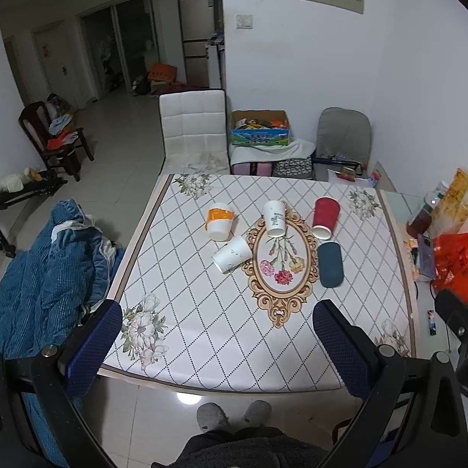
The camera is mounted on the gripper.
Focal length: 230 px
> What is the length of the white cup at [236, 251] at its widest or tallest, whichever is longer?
Around 3.9 in.
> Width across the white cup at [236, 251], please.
Around 2.4 in.
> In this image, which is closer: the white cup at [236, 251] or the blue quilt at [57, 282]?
The white cup.
